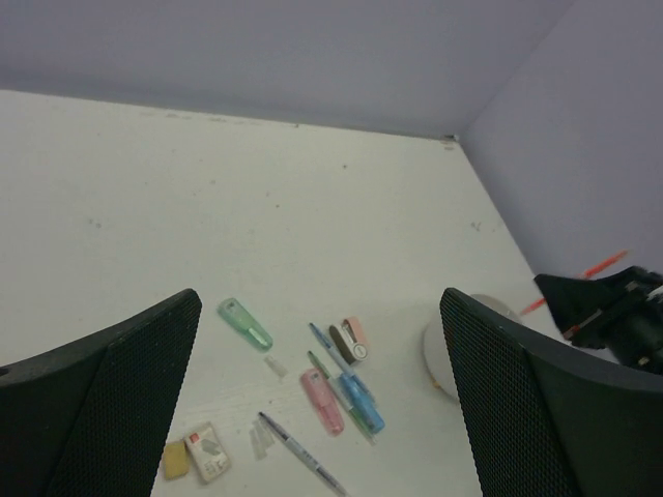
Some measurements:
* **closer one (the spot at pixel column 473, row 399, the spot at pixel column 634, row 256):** the spot at pixel column 473, row 399
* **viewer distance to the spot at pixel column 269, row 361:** 52.2 cm
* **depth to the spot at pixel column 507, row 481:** 9.7 cm
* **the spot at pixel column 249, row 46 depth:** 66.7 cm
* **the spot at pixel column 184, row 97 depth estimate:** 71.5 cm
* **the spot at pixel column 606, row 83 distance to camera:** 75.3 cm
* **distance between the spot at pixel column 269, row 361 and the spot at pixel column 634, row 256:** 67.0 cm
